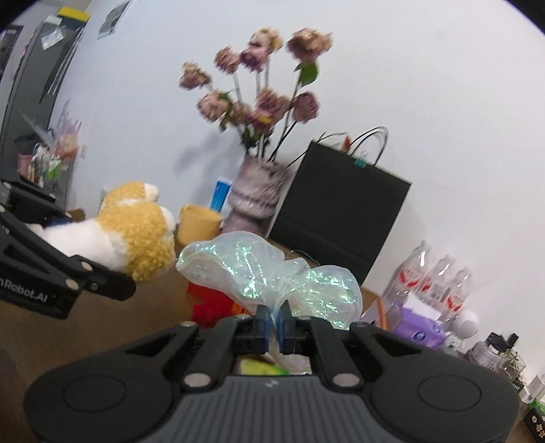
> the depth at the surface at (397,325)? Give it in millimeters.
I'd say 485 mm.
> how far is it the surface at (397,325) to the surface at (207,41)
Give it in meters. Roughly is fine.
~1.14 m
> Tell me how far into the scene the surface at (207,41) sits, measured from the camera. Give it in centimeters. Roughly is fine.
That's 73 cm.
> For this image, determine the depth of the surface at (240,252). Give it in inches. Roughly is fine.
Close to 6 in.
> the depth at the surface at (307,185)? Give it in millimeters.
That's 567 mm.
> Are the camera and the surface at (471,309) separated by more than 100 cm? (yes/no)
No
